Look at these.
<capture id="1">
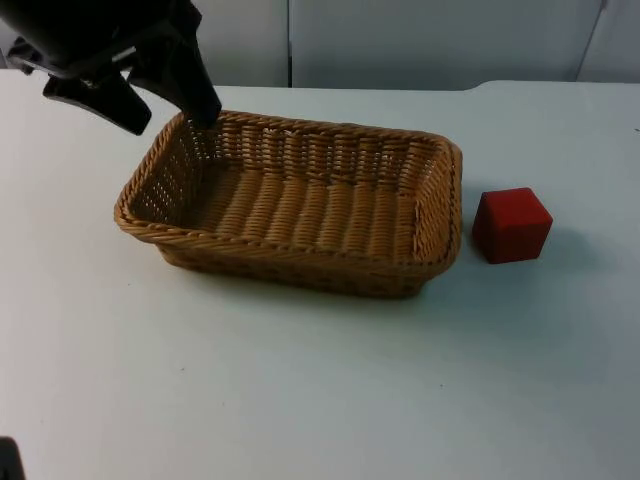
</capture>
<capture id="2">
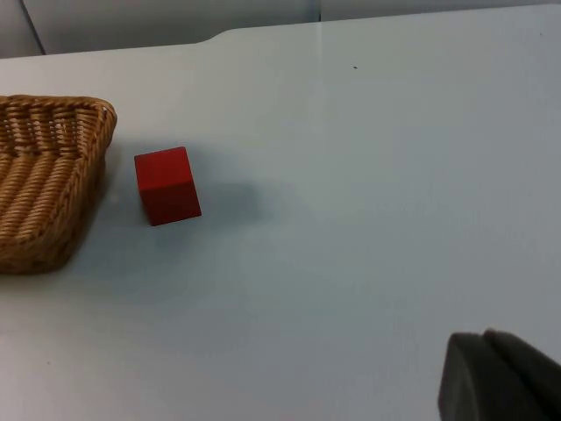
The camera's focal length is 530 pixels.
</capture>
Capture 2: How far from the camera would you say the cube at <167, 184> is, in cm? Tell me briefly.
I'd say 47.9 cm.

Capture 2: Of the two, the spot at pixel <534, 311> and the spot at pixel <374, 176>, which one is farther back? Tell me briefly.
The spot at pixel <374, 176> is the more distant one.

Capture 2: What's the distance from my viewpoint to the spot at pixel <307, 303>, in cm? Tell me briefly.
I'd say 44.1 cm.

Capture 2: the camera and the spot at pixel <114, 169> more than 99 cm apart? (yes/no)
No.

